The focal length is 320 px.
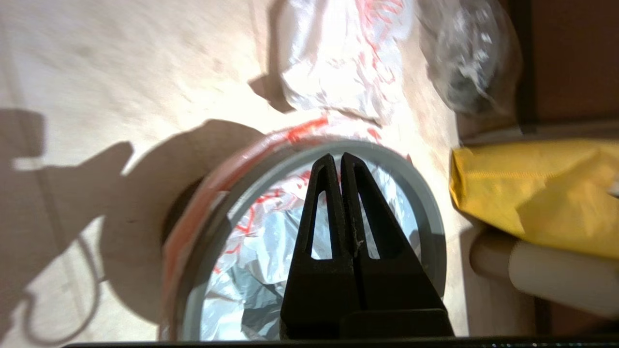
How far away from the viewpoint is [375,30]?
0.547 metres

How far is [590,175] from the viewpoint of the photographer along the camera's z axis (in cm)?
55.4

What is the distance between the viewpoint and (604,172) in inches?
21.03

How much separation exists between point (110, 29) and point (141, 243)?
11.68 inches

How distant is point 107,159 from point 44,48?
0.151m

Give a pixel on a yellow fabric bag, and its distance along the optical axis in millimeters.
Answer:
(532, 188), 646 millimeters

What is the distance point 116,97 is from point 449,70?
2.139ft

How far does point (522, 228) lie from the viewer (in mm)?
689

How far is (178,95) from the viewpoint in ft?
1.544

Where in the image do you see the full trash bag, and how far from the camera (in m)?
(339, 58), 0.491 m

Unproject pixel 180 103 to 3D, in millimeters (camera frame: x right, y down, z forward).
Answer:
(-193, -115, 471)

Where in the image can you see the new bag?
(256, 270)

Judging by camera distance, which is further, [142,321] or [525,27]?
[525,27]

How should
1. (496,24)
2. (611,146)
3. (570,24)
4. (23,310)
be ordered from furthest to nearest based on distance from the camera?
(570,24) > (496,24) > (611,146) > (23,310)

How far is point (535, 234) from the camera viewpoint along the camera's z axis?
682 millimetres

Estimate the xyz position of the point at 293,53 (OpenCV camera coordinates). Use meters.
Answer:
(-0.022, -0.182, 0.451)

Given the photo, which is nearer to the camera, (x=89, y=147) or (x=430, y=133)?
(x=89, y=147)

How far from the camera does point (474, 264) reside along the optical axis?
850 millimetres

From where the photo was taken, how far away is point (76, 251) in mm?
405

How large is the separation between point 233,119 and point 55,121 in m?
0.230
